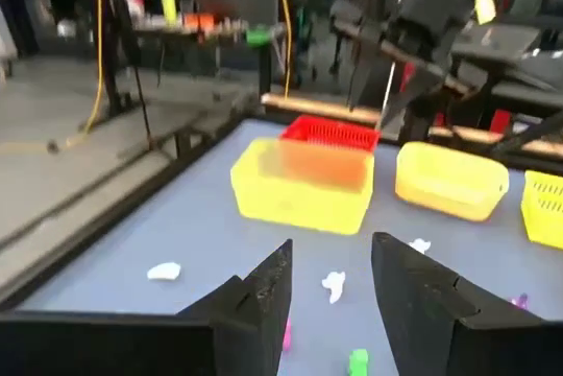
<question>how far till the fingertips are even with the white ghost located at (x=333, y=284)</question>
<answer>Approximately 0.217 m.</answer>
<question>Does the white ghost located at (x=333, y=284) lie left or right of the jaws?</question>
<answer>Right.</answer>
